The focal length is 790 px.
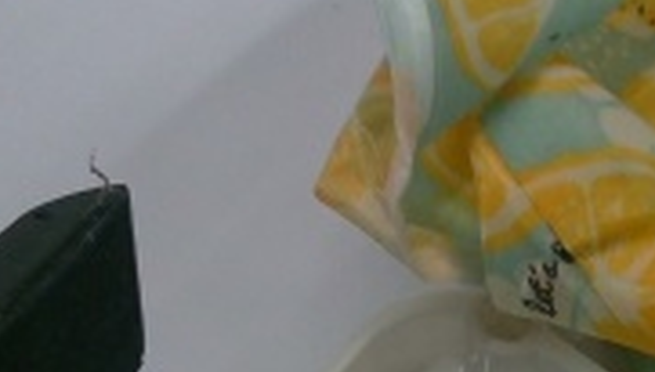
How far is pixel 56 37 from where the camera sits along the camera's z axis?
0.350 metres

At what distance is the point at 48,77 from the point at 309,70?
12.4cm

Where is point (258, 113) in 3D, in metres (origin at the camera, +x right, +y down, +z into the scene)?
(-0.025, -0.027, 0.291)

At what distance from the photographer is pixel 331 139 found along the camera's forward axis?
0.271 metres

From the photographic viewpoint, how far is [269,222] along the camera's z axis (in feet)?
0.884

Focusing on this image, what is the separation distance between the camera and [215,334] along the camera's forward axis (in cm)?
26.1

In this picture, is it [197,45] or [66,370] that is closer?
[66,370]

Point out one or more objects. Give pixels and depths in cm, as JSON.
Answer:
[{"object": "cloth", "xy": [627, 229], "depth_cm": 14.3}]

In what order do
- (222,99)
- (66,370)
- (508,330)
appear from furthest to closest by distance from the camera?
1. (222,99)
2. (508,330)
3. (66,370)

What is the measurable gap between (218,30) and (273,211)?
0.088 m

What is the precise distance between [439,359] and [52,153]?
0.606 ft

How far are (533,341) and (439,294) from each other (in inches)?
1.21

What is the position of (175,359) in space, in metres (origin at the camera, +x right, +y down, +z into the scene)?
(-0.050, 0.057, 0.264)

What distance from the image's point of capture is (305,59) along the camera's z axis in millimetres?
291

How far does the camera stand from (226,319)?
262 millimetres

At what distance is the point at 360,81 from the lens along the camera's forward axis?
0.906ft

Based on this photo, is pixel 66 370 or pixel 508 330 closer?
pixel 66 370

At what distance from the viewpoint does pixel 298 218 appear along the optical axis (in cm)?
26.5
